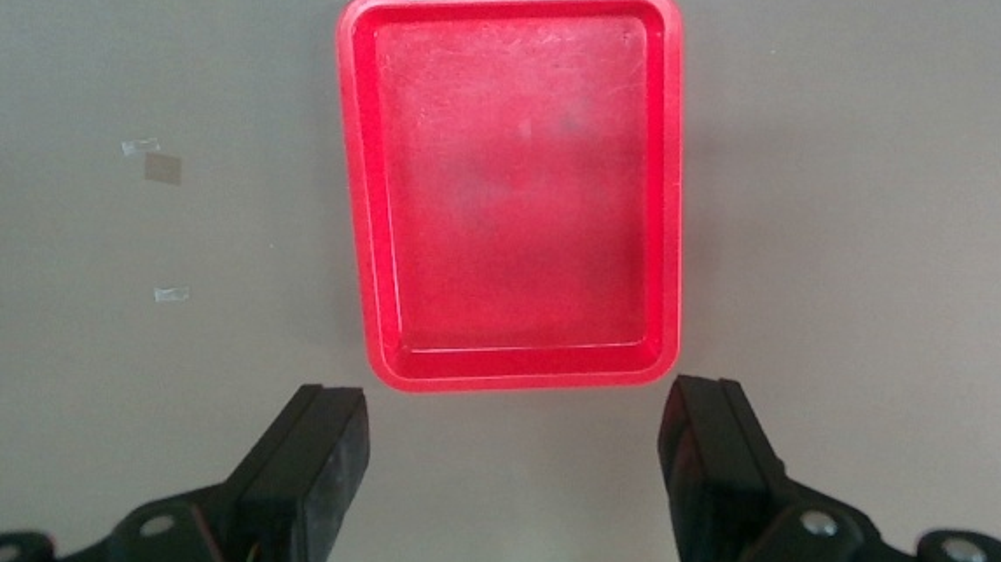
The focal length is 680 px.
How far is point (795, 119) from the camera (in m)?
0.559
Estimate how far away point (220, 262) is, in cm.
57.9
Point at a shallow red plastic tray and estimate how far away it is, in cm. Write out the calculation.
Location: (510, 114)
Endpoints: (352, 192), (681, 182)
Apparent span = √((681 − 352)² + (192 − 182)²) = 329 px
Real span ≈ 26.3 cm
Depth = focal length × real span / apparent span = 680 × 26.3 / 329 = 54.4 cm
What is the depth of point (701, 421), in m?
0.207
